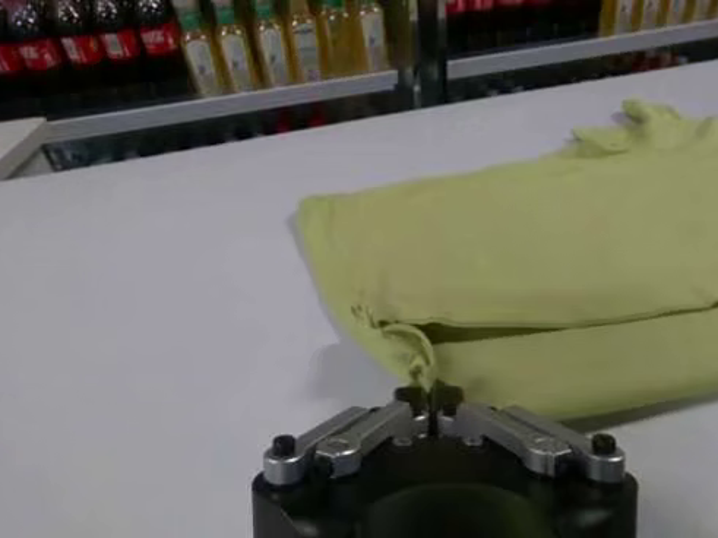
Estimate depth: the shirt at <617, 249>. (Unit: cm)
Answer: That's 32.9 cm.
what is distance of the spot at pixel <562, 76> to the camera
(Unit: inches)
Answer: Maybe 54.0 in.
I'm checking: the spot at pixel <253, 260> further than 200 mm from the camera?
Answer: yep
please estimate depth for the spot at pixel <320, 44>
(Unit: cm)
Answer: The camera is 105.5 cm from the spot at pixel <320, 44>.
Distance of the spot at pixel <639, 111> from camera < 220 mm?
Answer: nope
